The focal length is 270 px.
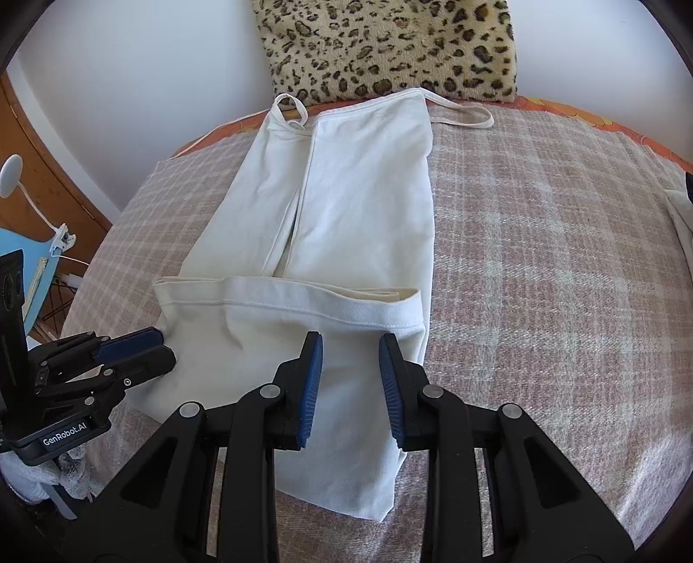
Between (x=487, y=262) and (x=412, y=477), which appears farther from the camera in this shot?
(x=487, y=262)

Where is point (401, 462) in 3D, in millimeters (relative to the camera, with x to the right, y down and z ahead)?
(24, 85, 97)

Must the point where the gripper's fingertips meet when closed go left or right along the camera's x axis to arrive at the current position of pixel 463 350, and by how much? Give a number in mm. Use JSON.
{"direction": "right", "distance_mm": 55}

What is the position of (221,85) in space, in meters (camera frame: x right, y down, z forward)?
(-0.274, -0.409, 0.423)

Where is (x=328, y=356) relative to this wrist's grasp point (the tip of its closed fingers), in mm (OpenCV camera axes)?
(-11, 6, 4)

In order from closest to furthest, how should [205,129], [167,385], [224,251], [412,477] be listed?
[412,477], [167,385], [224,251], [205,129]

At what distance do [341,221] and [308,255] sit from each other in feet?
0.102

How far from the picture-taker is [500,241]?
142 mm

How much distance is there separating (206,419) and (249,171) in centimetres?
22.9

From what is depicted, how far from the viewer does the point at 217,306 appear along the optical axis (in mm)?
152

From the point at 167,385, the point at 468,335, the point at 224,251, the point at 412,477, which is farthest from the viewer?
the point at 224,251

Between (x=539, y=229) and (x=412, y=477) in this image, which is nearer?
(x=412, y=477)

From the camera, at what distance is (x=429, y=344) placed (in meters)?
0.124

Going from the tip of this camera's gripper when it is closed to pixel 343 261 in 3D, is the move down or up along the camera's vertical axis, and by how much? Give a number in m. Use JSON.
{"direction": "up", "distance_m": 0.044}

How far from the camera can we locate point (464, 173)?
0.594 feet

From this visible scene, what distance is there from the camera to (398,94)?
0.212m

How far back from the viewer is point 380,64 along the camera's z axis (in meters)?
0.268

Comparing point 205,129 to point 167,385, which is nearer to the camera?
point 167,385

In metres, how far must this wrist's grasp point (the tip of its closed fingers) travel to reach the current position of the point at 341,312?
0.019

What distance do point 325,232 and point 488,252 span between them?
0.101 meters

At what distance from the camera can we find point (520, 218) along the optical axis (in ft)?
0.480

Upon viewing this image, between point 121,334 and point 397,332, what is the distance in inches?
10.67

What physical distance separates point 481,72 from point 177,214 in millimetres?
414

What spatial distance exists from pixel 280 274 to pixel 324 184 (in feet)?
0.238

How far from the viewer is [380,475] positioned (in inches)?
3.77

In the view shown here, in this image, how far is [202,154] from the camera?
1.233ft

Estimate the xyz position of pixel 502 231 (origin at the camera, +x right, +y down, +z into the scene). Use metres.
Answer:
(0.096, -0.027, 0.145)
